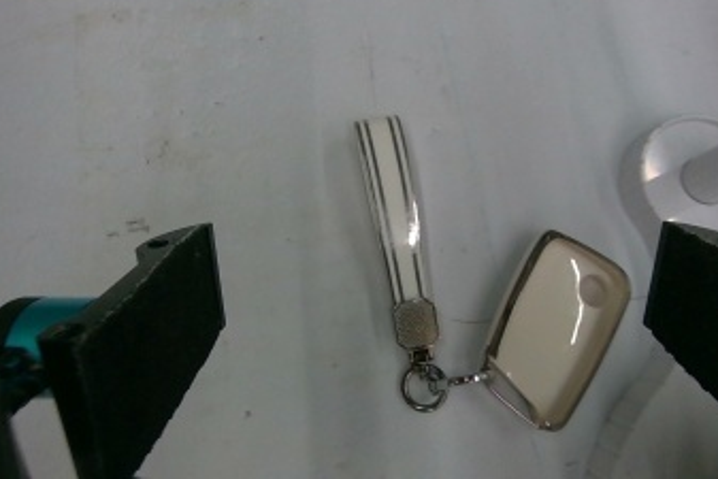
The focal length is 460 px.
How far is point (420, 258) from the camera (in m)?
0.175
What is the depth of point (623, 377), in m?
0.174
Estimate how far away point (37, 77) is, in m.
0.190
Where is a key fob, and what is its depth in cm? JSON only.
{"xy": [555, 328], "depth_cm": 16.9}
